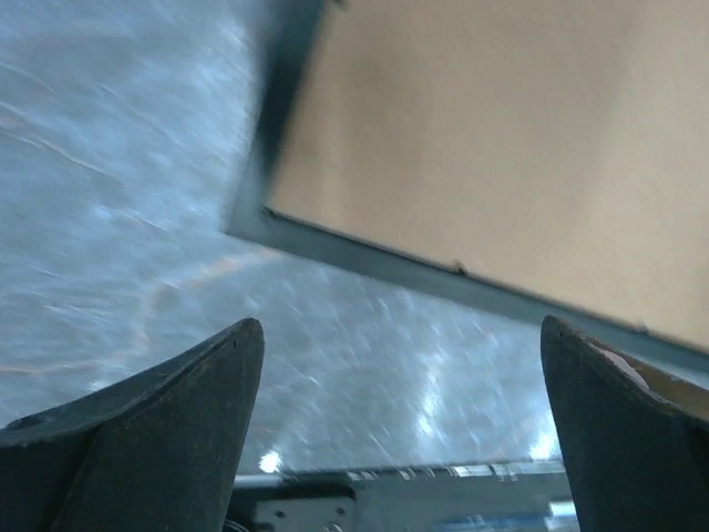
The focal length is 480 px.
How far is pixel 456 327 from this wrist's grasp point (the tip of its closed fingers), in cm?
12.8

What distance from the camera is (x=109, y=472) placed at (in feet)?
0.247

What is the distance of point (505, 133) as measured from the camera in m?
0.213

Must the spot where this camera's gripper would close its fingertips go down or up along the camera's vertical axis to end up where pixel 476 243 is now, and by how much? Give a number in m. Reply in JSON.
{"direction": "up", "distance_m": 0.031}

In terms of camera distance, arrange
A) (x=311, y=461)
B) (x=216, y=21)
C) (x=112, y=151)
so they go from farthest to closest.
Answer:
(x=311, y=461) → (x=112, y=151) → (x=216, y=21)

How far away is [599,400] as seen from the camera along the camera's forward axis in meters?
0.097

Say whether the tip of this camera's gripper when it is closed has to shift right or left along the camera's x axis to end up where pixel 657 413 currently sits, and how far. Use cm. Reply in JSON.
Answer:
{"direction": "right", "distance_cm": 3.5}

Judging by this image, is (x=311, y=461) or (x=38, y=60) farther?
(x=311, y=461)

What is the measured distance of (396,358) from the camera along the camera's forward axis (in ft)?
0.907

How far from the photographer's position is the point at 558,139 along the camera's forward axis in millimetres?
215

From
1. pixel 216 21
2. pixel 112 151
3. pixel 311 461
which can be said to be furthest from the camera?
pixel 311 461

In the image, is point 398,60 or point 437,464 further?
point 437,464

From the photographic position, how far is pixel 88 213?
0.741 ft

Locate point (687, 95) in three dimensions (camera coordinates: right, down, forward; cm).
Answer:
(15.5, -7.9, 20.6)

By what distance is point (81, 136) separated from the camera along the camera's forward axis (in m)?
0.209

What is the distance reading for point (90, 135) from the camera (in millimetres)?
209

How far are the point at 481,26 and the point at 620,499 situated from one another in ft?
0.583

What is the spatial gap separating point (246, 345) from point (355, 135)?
115 mm

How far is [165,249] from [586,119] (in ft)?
0.676

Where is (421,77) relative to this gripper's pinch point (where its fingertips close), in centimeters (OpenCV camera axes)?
(1.4, -9.9, 5.2)

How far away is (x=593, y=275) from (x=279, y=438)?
0.211 meters

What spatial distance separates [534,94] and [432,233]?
79 mm

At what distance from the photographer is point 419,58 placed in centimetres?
19.7

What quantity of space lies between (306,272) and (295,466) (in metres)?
0.147

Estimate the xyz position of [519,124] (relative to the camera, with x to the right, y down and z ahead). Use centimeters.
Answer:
(7.5, -6.5, 21.2)

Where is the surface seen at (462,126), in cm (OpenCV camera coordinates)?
(4.9, -6.3, 21.2)
